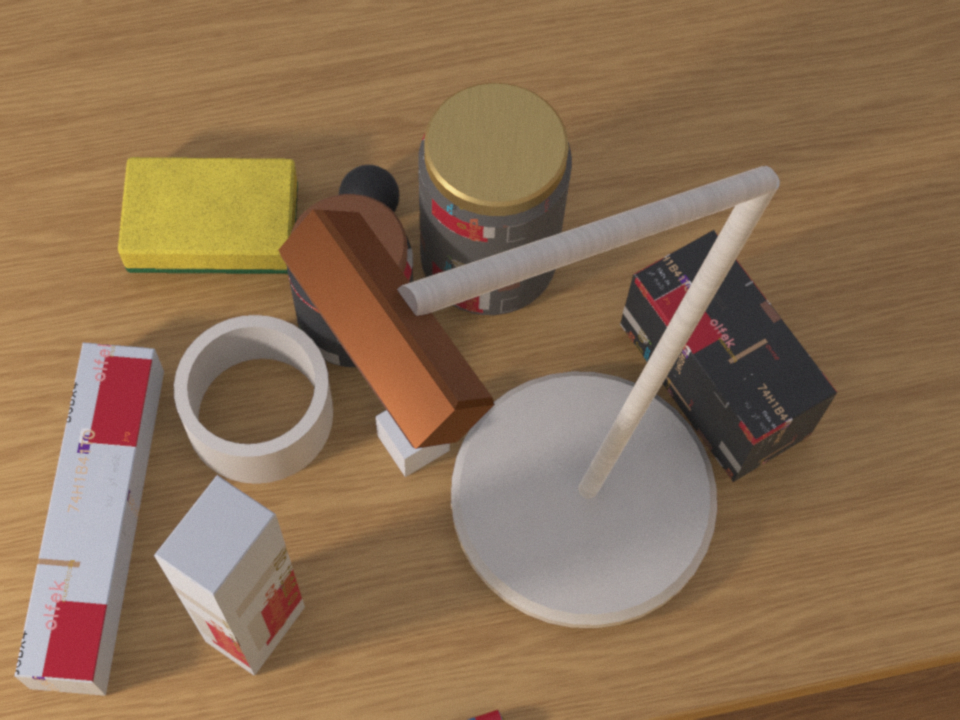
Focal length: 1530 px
(1) How distant is the box near <91, 521> from the sponge near <207, 215>? Answer in centimeters. A rough figure will do.
Solution: 21cm
(2) how far away is the jar near <491, 185> from the camera in this shot
Answer in centimeters. A rough figure will do.
Solution: 86cm
(3) what depth is the sponge near <207, 215> at
Answer in centimeters. A rough figure will do.
Solution: 97cm
(4) Could you work out the distance between the jar near <491, 185> and point <264, 611>? Answer in centimeters. A rough figure will do.
Solution: 27cm
